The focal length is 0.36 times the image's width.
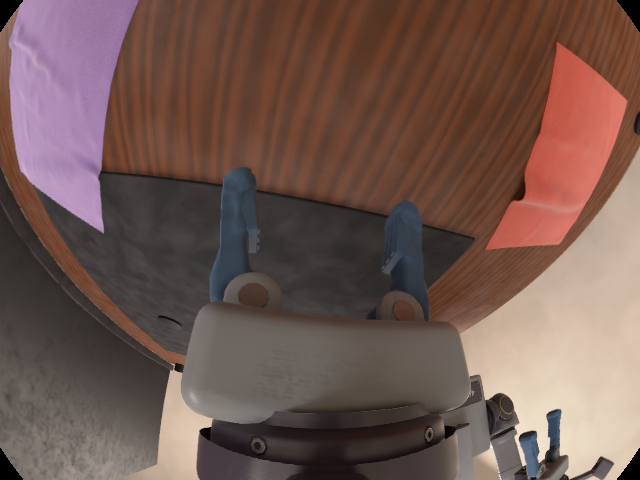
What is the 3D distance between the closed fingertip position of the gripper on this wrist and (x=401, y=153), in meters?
0.094

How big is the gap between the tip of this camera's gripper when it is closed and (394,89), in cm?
9.8

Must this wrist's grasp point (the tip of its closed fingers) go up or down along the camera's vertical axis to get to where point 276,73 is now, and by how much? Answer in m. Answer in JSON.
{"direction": "up", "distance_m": 0.091}

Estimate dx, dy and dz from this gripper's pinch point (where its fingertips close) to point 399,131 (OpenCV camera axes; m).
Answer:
(0.058, -0.061, 0.036)

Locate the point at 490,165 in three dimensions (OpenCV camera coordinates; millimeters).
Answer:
(163, -71, 169)

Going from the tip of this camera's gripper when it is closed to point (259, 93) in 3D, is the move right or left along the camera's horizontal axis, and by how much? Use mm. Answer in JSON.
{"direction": "left", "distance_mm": 46}

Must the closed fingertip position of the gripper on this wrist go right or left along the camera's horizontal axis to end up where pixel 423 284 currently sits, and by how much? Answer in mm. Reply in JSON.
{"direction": "right", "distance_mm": 39}

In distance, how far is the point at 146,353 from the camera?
84.6 cm

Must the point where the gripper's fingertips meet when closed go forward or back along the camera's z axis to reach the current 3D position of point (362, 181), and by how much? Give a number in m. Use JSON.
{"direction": "forward", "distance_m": 0.072}

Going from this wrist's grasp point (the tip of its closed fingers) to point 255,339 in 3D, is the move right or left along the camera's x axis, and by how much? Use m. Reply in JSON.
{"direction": "left", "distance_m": 0.016}

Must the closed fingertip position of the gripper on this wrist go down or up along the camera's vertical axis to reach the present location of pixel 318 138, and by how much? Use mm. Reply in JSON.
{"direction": "up", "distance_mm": 55}

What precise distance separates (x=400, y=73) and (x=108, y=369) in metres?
1.184

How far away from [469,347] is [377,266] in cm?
230.9

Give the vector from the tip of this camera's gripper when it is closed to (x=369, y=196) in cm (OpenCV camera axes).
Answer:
(4.2, -1.7, 8.4)

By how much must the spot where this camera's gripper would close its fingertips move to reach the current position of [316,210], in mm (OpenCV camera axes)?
(-6, -5, 90)

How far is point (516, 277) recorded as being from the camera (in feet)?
1.048

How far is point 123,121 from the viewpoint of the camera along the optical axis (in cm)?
13.5

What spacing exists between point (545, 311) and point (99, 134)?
2228 millimetres

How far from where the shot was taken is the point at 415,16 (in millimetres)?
90

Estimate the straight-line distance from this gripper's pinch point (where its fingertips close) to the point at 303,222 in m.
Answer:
0.104
